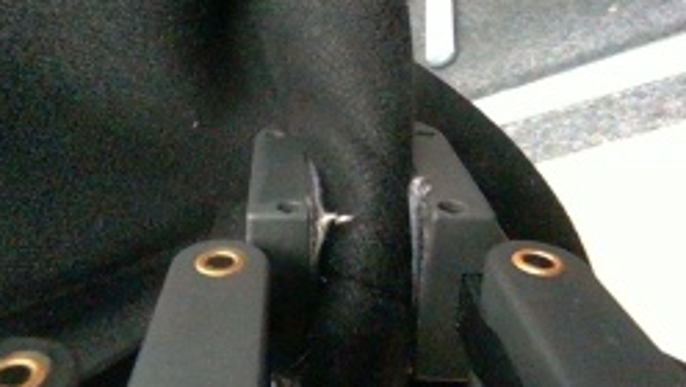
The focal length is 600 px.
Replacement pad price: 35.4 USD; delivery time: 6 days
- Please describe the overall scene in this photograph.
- A dark gripper with brass-coloured rings at its joints reaches in from the bottom of the view, with a fold of black fabric between its two jaws. The black fabric fills much of the left side and the centre. On the right, there are grey speckled areas and a pale, bright surface.
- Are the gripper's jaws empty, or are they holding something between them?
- Holding something
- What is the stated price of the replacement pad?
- The stated price of the replacement pad is 35.4 USD.
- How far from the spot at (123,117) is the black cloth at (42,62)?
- About 19mm.
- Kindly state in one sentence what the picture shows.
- The picture shows a close view of a two-jawed gripper with a fold of black cloth between its jaws.
